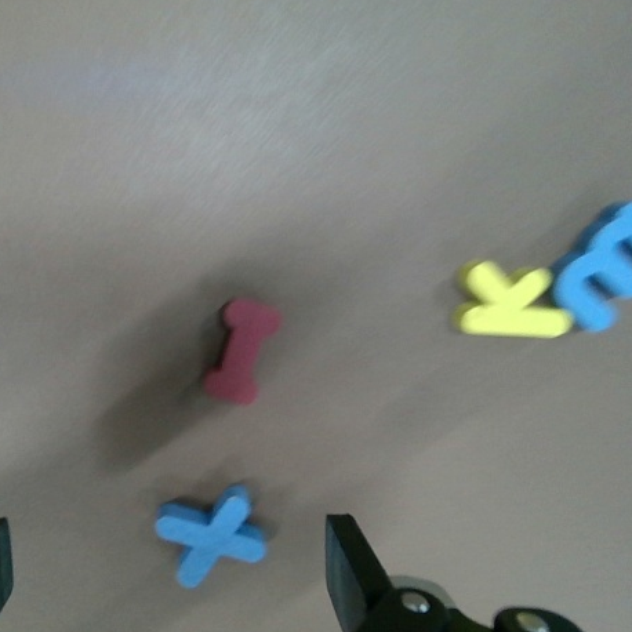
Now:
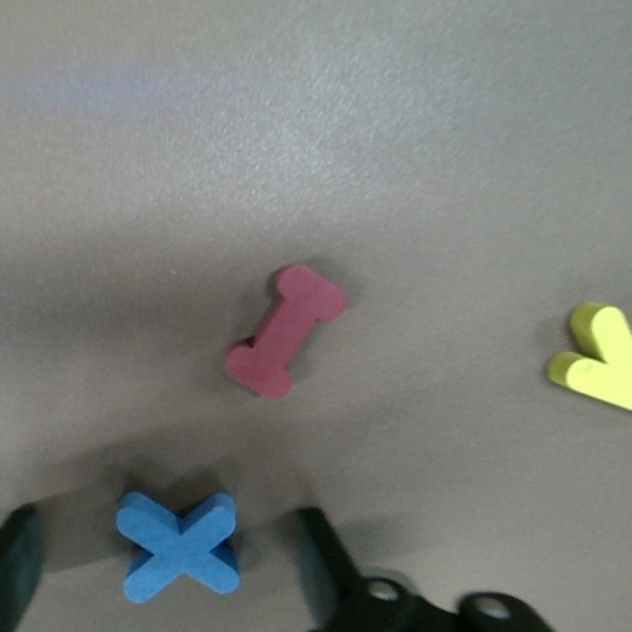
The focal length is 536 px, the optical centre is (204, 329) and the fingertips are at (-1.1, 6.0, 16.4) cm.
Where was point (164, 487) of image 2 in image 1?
[187, 493]
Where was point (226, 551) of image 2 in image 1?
[249, 527]
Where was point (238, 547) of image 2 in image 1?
[256, 522]
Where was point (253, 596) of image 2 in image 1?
[280, 560]
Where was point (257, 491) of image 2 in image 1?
[259, 476]
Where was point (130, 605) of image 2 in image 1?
[187, 590]
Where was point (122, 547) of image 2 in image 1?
[167, 548]
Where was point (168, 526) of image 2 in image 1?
[198, 522]
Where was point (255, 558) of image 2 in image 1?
[273, 528]
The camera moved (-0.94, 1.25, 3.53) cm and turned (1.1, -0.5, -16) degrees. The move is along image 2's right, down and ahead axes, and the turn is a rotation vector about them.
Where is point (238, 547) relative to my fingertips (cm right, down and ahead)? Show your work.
Same point in image 1: (256, 522)
Lens distortion: small
Without the rotation = (256, 522) rotated by (-1.1, 0.5, 16) degrees = (204, 541)
Disparity in x = 204 - 238 = -34 px
Pixels from centre = 204 - 204 = 0 px
Depth = (focal length * move right - pixels from centre * move ahead) / disparity = (536 * (-0.94) - 0 * 3.53) / (-34) = (-503.84 - 0) / (-34) = -503.84 / (-34) = 14.8 cm
Right of the camera = (x - centre x) * depth / focal length = (238 - 204) * 14.8 / 536 = 0.9 cm
Down from the camera = (y - centre y) * depth / focal length = (547 - 329) * 14.8 / 536 = 6.0 cm
Offset = (right, down, depth) - fingertips = (0.9, 6.0, 14.8) - (-1.1, 6.0, 16.4) = (2.0, 0.0, -1.6) cm
Would the fingertips close on that exact spot? yes
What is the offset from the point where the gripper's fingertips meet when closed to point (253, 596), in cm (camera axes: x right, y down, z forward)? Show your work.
Same point in image 1: (280, 560)
Lens distortion: small
Without the rotation = (280, 560) rotated by (-1.1, 0.5, 16) degrees = (217, 585)
Disparity in x = 217 - 253 = -36 px
Pixels from centre = 217 - 204 = 13 px
Depth = (focal length * move right - pixels from centre * move ahead) / disparity = (536 * (-0.94) - 13 * 3.53) / (-36) = (-503.84 - 45.89) / (-36) = -549.73 / (-36) = 15.3 cm
Right of the camera = (x - centre x) * depth / focal length = (253 - 204) * 15.3 / 536 = 1.4 cm
Down from the camera = (y - centre y) * depth / focal length = (596 - 329) * 15.3 / 536 = 7.6 cm
Offset = (right, down, depth) - fingertips = (1.4, 7.6, 15.3) - (-1.1, 6.0, 16.4) = (2.5, 1.6, -1.1) cm
Would the fingertips close on that exact spot? maybe
